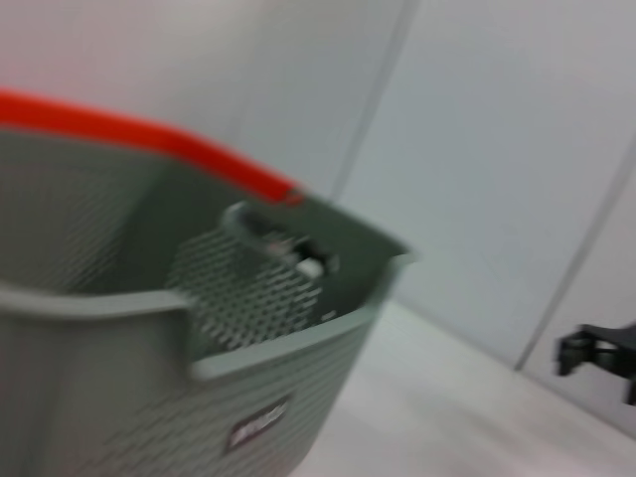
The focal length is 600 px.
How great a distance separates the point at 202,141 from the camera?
21.08 inches

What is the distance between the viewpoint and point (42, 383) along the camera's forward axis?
7.05 inches

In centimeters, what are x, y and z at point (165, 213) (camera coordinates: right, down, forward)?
(-13.1, -2.6, 54.2)

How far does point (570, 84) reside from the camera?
88.2 centimetres

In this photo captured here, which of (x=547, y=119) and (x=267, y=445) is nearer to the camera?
(x=267, y=445)

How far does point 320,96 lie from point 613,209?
0.45 metres

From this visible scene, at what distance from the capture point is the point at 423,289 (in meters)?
0.99

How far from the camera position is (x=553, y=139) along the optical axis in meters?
0.90

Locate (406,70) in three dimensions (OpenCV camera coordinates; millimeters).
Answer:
(153, -278, 980)

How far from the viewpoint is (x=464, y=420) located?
68.7 cm

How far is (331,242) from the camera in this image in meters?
0.49

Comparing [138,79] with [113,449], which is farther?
[138,79]

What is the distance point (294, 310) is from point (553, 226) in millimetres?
551

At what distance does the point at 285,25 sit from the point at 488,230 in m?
0.44

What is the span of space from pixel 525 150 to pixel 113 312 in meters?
0.85

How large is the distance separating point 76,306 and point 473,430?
59.0 cm

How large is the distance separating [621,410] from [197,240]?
2.232ft

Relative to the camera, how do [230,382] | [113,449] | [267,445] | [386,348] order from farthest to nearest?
1. [386,348]
2. [267,445]
3. [230,382]
4. [113,449]

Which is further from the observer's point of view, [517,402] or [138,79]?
[517,402]

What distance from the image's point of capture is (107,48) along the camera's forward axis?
0.52 metres

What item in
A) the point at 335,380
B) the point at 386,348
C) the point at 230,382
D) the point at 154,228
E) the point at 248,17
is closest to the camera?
the point at 230,382

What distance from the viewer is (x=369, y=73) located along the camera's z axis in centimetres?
100.8

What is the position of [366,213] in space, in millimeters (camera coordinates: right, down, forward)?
(92, -50, 1028)
